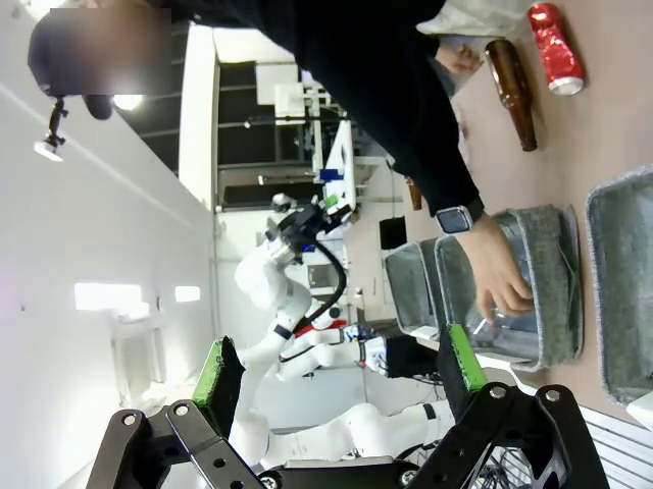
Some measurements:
1. Taking depth into account, what's the distance between the spot at pixel (482, 411) and the spot at pixel (195, 53), in cm? Write numbers in words.
Six hundred eighteen centimetres
2. Is the gap between the camera and the spot at pixel (195, 53) smaller than 200 centimetres? Return a boolean.
False
3. Give me the depth of the spot at pixel (377, 346). Give it in cm. Write numbers in words.
One hundred ninety centimetres
4. Depth to the spot at pixel (625, 185), please. Give it in cm. Write numbers in words.
Twenty-six centimetres
5. Now determine: the spot at pixel (482, 411) or the spot at pixel (48, 293), which is farther from the camera?
The spot at pixel (48, 293)
